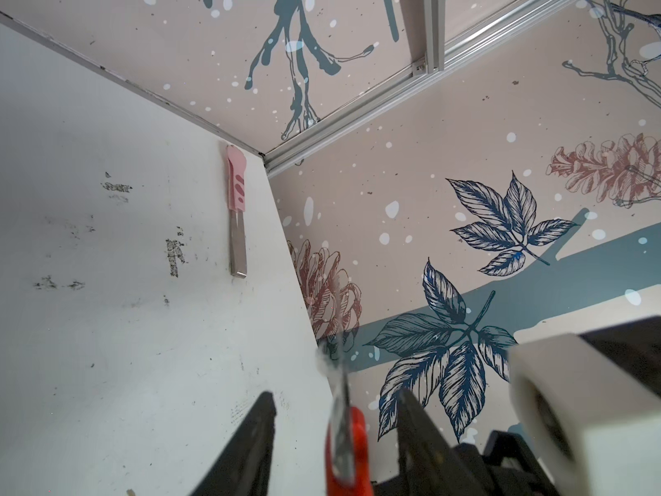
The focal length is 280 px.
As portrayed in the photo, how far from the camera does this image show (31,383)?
20.6 cm

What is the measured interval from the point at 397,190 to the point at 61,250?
1.736ft

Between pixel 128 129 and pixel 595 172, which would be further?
pixel 595 172

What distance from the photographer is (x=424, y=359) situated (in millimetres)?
573

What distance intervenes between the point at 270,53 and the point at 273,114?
13.6 cm

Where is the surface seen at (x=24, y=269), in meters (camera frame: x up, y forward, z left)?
(-0.016, 0.221, 0.239)

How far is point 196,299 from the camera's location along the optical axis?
356 millimetres

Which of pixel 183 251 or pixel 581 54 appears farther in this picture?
pixel 581 54

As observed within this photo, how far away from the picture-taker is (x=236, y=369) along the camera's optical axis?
0.38 metres

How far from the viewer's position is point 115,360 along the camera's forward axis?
0.26 meters

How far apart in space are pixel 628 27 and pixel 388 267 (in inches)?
22.14

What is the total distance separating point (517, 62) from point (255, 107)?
508 millimetres

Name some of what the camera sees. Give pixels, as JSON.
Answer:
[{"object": "red cutter", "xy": [347, 451]}]

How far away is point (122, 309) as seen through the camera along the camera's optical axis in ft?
0.90

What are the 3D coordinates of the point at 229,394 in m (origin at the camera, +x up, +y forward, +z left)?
(-0.170, 0.353, 0.125)

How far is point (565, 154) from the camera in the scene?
1.580ft

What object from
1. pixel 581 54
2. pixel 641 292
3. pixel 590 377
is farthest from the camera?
pixel 581 54

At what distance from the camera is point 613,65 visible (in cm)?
46.0
